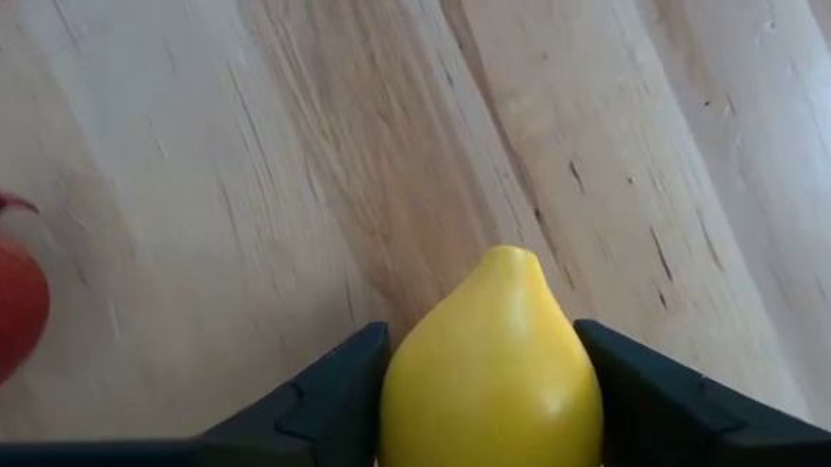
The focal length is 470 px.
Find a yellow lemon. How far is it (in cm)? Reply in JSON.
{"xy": [493, 406], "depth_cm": 7.6}
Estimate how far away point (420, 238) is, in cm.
11.1
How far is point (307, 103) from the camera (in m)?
0.108
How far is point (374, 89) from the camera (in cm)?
11.0
